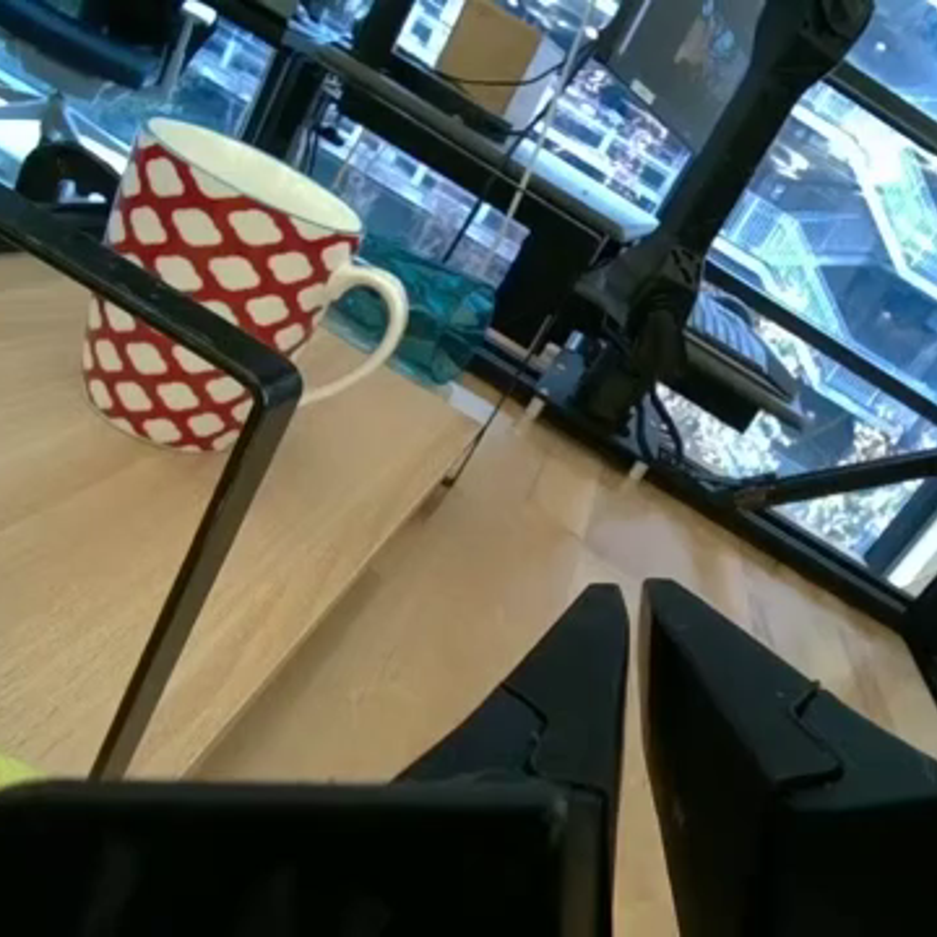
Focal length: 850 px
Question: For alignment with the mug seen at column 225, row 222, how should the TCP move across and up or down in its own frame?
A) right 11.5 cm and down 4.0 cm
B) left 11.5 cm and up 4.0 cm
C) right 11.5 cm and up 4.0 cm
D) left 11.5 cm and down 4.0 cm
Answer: B) left 11.5 cm and up 4.0 cm

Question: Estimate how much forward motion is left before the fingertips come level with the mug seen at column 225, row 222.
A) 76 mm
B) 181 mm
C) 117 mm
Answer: B) 181 mm

